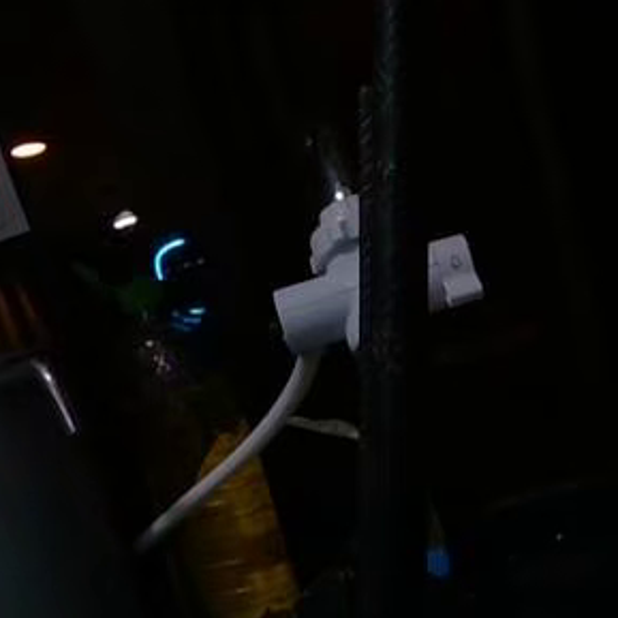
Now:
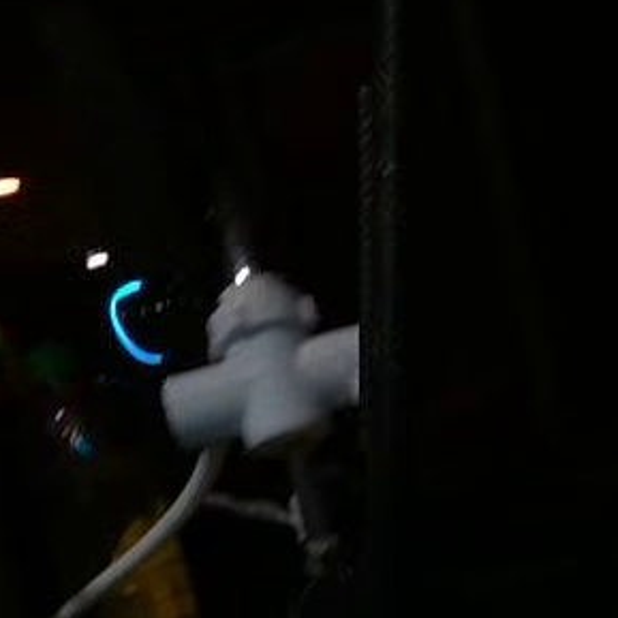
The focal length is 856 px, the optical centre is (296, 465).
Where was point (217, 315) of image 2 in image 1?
[318, 232]
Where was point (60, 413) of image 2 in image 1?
[149, 343]
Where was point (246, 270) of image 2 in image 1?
[342, 192]
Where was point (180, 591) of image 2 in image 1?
[262, 507]
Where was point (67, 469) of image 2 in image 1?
[157, 393]
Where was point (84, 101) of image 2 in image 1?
[162, 48]
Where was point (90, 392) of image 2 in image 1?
[176, 322]
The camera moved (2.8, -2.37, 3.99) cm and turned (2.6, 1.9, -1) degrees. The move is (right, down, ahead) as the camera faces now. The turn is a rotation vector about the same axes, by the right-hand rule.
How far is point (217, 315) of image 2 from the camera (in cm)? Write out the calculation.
Match in image 1: (318, 232)
Lens distortion: small
Corrected for the turn = (318, 232) rotated by (-2.6, -1.9, 1) degrees = (293, 273)
Shift in x = 293 - 217 = 76 px
Pixels from centre = 293 - 296 = -3 px
Depth = (focal length · move right - pixels from centre · move ahead) / shift = (856 · 2.8 - (-3) · 3.99) / 76 = (2396.8 - (-11.97)) / 76 = 2408.77 / 76 = 31.7 cm
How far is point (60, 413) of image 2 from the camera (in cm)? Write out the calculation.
Match in image 1: (149, 343)
Lens distortion: small
Corrected for the turn = (149, 343) rotated by (-2.6, -1.9, 1) degrees = (122, 379)
Shift in x = 122 - 60 = 62 px
Pixels from centre = 122 - 296 = -174 px
Depth = (focal length · move right - pixels from centre · move ahead) / shift = (856 · 2.8 - (-174) · 3.99) / 62 = (2396.8 - (-694.26)) / 62 = 3091.06 / 62 = 49.9 cm
